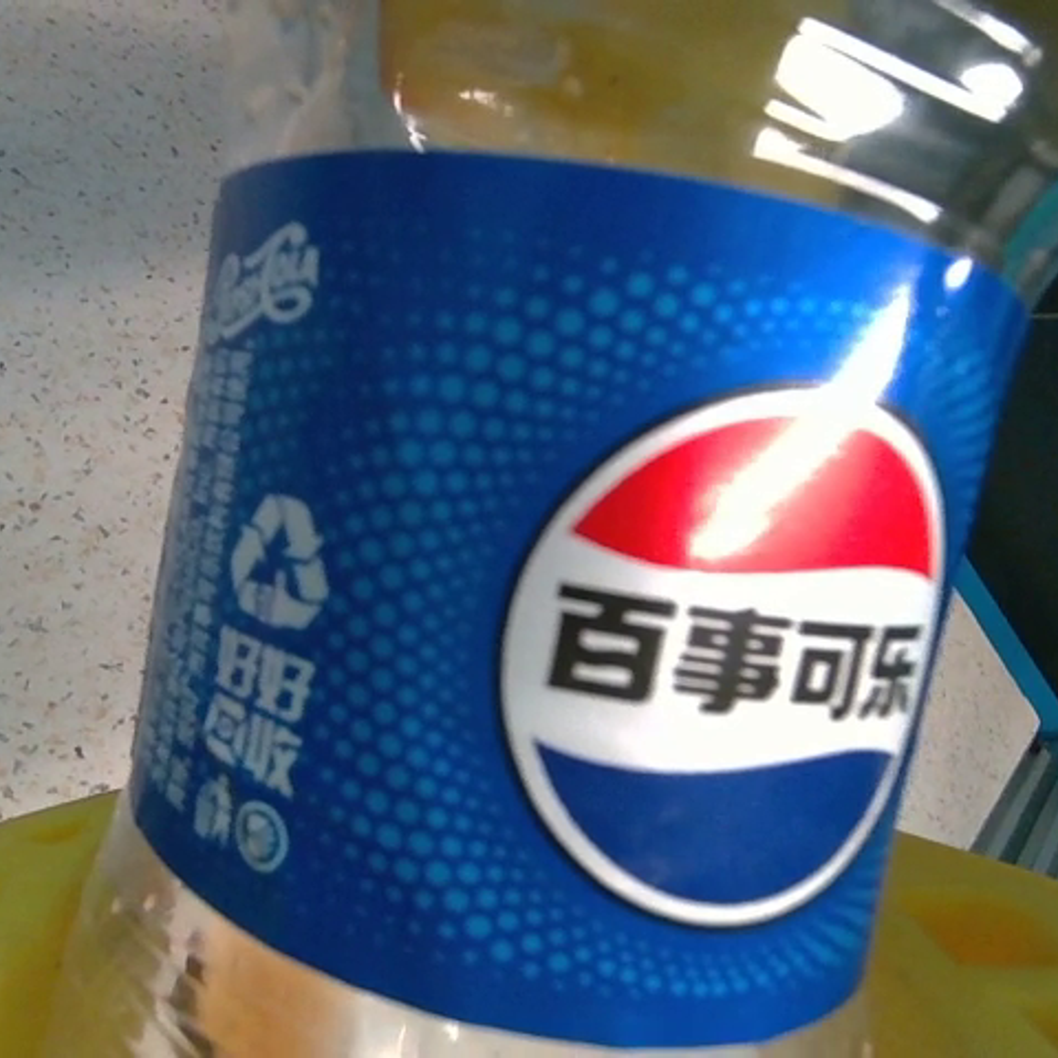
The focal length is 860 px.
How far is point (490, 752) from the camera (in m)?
0.05
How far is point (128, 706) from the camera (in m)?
0.25
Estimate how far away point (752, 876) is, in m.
0.05
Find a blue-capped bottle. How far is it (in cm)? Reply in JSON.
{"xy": [618, 307], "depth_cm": 5.1}
